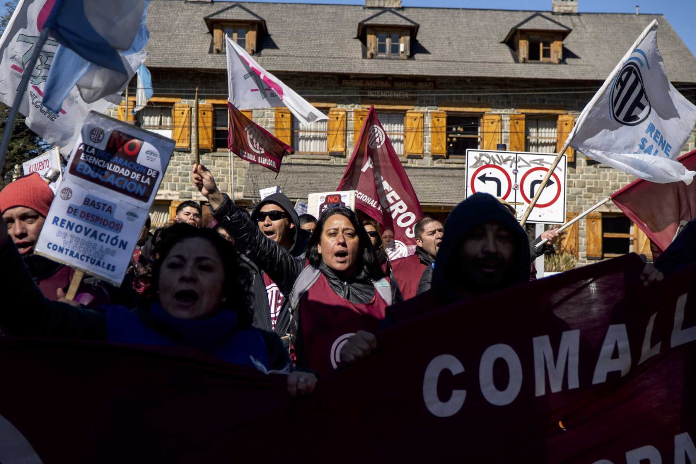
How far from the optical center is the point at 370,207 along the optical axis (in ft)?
25.4

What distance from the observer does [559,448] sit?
2602mm

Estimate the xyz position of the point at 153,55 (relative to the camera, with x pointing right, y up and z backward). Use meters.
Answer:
(-6.16, 5.60, -23.30)

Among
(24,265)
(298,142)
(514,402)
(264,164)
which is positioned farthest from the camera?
(298,142)

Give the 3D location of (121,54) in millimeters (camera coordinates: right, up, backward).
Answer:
(-1461, 1147, -4754)

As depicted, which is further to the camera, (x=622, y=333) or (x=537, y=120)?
(x=537, y=120)

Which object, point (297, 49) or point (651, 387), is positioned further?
point (297, 49)

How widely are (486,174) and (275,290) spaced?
3.96 metres

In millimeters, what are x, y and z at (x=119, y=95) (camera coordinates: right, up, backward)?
(-1345, 802, -4332)

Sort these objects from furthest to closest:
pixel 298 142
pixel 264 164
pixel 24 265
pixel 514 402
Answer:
pixel 298 142 → pixel 264 164 → pixel 514 402 → pixel 24 265

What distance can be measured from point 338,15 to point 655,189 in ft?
72.9

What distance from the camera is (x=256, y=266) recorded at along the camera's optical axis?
4445mm

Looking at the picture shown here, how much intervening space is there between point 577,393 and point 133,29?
2.45 meters

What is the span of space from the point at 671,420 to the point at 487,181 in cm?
545

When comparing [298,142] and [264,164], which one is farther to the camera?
[298,142]

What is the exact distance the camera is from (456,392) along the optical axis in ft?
8.41

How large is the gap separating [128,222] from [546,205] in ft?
19.4

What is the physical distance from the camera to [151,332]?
2424 millimetres

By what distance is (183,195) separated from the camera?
22766 mm

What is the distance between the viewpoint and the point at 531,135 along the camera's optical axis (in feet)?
77.7

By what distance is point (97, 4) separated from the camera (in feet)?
10.6

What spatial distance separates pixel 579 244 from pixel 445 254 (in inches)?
830

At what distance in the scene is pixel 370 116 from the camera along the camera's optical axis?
27.0 ft
